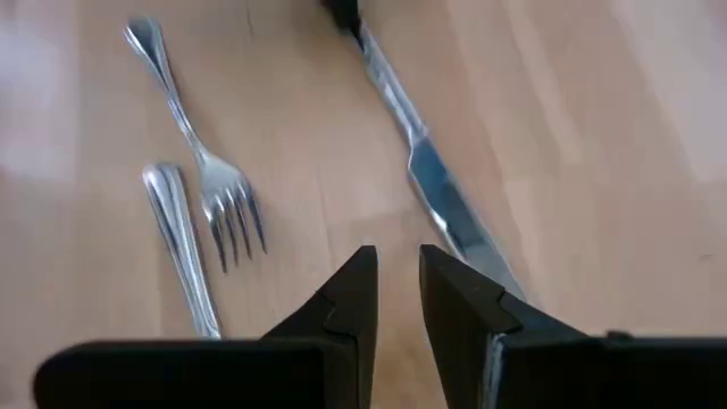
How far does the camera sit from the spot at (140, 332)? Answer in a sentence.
Its depth is about 187 mm.

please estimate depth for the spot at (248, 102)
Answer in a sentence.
The spot at (248, 102) sits about 219 mm away.

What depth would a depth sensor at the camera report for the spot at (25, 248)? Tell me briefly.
About 206 mm.

